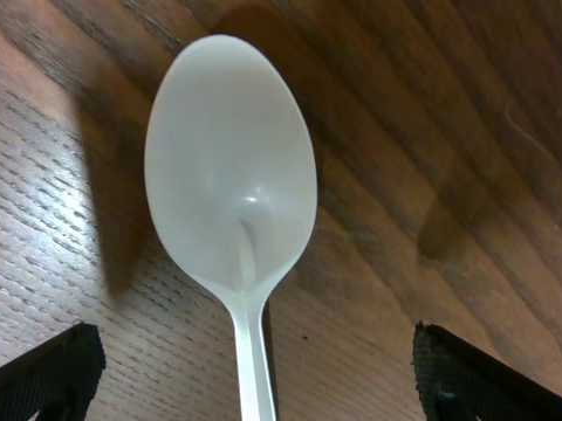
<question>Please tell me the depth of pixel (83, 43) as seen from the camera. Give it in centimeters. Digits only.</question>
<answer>7.6</answer>
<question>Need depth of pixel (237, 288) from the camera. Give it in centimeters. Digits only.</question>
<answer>9.7</answer>
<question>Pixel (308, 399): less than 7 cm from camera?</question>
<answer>No.</answer>
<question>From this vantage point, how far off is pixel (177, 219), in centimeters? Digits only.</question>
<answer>9.0</answer>
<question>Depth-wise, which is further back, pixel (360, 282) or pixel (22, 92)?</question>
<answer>pixel (360, 282)</answer>
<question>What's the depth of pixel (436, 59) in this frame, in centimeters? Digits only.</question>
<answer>9.0</answer>
